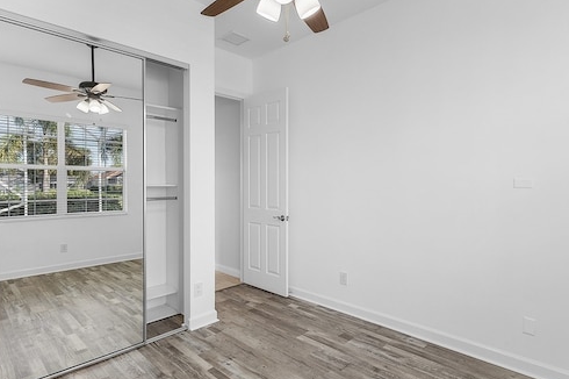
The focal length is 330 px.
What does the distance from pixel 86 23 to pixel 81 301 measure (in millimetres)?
2045

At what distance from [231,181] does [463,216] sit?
323 centimetres

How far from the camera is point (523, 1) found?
2285 millimetres

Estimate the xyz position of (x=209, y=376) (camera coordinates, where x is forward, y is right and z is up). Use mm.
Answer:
(2382, -520, -1309)

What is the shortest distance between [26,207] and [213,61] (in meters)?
1.96

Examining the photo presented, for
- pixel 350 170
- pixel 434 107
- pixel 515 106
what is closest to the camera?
pixel 515 106

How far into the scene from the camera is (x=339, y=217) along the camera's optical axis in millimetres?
3524

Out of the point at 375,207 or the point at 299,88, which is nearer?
the point at 375,207

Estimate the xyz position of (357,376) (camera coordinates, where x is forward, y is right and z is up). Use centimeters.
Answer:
(235, 52, -132)

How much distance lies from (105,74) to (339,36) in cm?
225

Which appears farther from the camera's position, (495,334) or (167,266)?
(167,266)

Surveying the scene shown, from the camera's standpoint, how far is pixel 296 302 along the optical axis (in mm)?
3766

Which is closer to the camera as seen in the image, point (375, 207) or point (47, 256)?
point (47, 256)

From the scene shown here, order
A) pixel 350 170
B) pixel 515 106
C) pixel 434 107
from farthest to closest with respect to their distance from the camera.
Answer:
pixel 350 170
pixel 434 107
pixel 515 106

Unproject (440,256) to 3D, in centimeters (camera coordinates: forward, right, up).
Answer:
(277, 133, -57)

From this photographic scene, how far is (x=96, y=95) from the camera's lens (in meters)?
2.57

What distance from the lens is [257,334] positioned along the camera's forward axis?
3.01 m

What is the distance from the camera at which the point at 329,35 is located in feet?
11.6

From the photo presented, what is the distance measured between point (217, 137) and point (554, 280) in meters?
4.34

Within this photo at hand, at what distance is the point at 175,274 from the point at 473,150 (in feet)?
9.32

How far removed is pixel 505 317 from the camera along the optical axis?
2.41m

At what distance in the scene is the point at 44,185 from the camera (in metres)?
2.34

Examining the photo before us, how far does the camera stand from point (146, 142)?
116 inches
